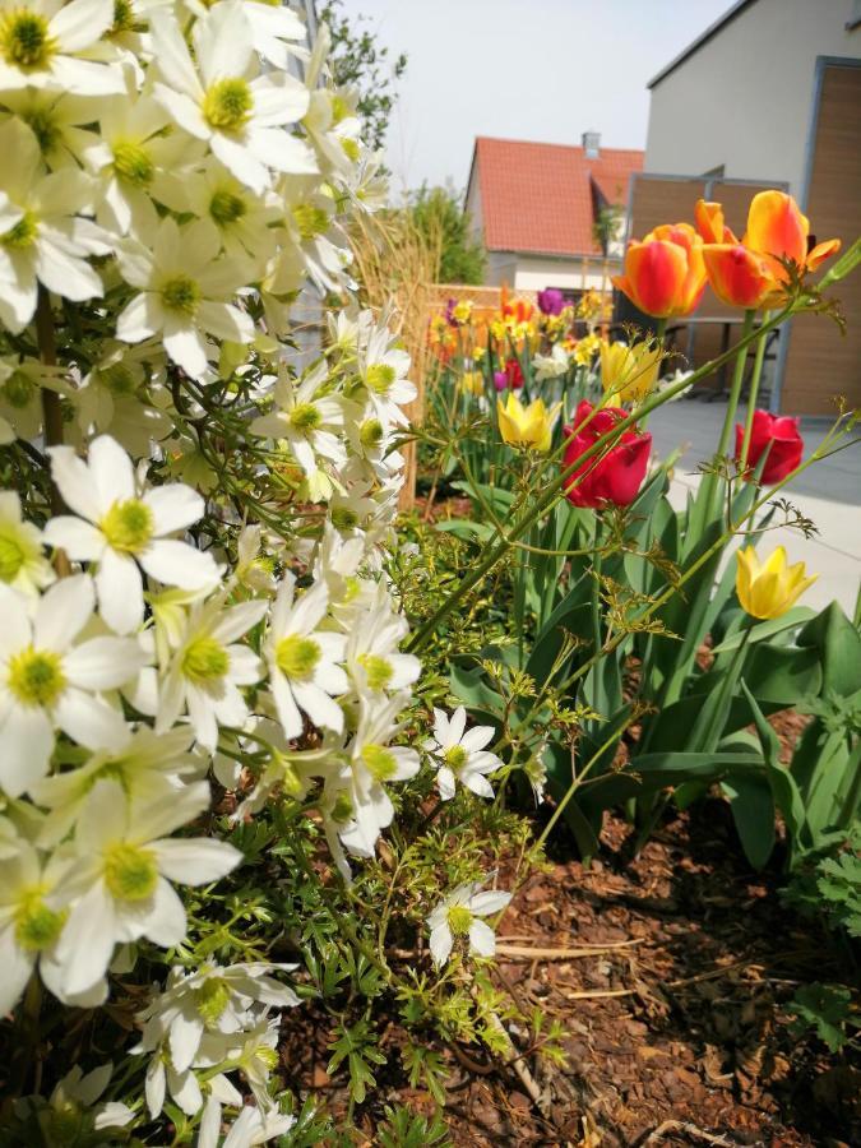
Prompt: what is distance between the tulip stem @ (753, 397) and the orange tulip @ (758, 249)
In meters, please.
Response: ~0.132 meters

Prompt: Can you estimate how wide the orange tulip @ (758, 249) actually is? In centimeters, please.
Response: ~7.8 centimeters

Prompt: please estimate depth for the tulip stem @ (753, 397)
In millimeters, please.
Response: ~982 millimeters

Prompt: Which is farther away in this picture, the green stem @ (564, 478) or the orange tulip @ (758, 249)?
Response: the orange tulip

